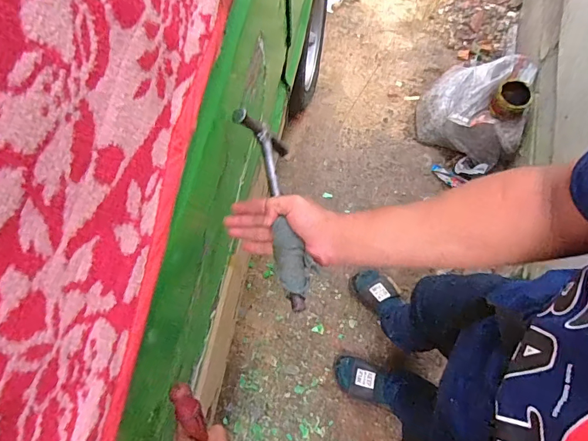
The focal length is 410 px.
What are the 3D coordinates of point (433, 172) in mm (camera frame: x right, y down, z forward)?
(482, -167, 1428)

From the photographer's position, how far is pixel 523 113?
1244mm

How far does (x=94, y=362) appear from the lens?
1.012ft

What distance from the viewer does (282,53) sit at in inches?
34.55

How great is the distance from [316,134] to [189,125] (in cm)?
113.1

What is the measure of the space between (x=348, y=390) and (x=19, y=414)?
3.446 feet

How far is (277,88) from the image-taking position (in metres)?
0.98

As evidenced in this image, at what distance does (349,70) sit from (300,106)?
0.30 meters

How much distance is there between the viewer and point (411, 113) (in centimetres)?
152.5

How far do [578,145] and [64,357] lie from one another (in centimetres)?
109.1

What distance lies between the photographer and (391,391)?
1140mm

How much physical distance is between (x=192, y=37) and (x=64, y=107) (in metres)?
0.18

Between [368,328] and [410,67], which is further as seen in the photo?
[410,67]

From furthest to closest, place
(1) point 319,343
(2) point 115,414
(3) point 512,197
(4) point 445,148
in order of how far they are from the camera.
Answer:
(4) point 445,148 → (1) point 319,343 → (3) point 512,197 → (2) point 115,414

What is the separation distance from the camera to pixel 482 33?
1.64m

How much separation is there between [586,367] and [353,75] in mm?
1477

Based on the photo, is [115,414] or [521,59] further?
[521,59]

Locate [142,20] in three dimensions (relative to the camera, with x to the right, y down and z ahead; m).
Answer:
(-0.113, -0.149, 0.309)

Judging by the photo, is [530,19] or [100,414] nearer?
[100,414]

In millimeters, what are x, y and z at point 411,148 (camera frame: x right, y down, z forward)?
(416, -258, 1473)

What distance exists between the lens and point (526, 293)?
1.653 ft

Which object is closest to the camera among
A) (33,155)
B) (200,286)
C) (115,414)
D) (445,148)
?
(33,155)

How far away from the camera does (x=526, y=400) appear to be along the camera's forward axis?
0.983 ft
